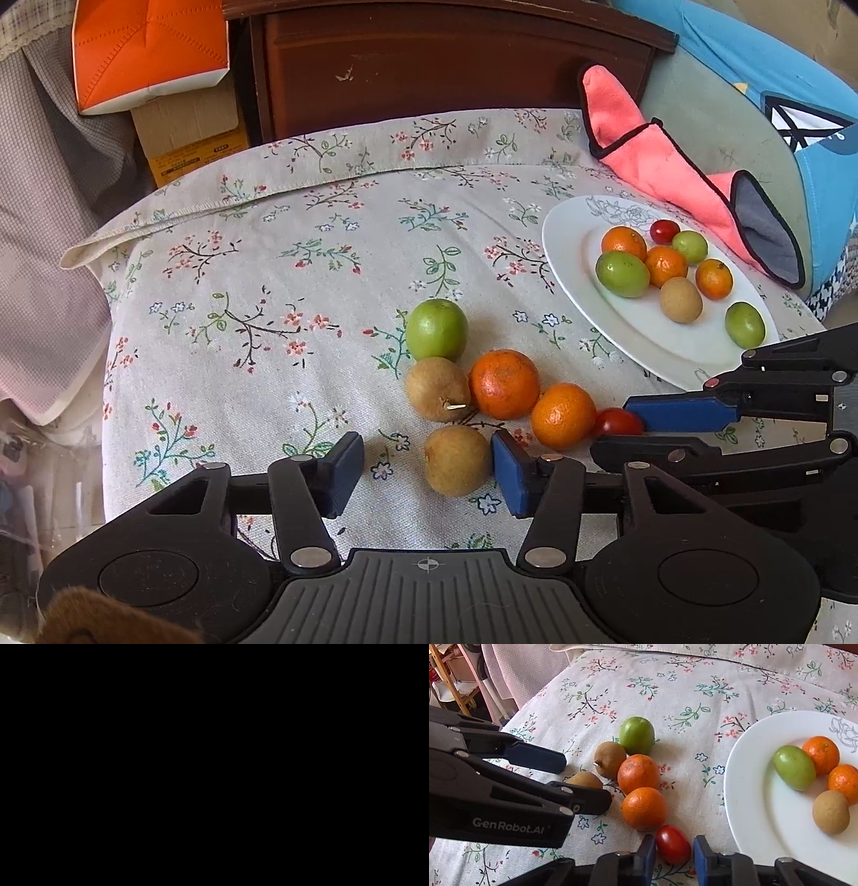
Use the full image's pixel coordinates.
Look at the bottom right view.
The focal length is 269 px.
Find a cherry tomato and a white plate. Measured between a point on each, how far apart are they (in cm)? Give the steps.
Cherry tomato: pixel (674, 843), depth ≈ 16.2 cm
White plate: pixel (734, 795), depth ≈ 18.1 cm
Difference across the image ≈ 5.0 cm
Depth difference = 18.1 − 16.2 = 1.9 cm
Straight-line distance = √(difference across the image² + depth difference²) = √(5.0² + 1.9²) = 5.3 cm
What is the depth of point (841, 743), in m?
0.224
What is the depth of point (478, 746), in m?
0.151
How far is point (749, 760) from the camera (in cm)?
20.4
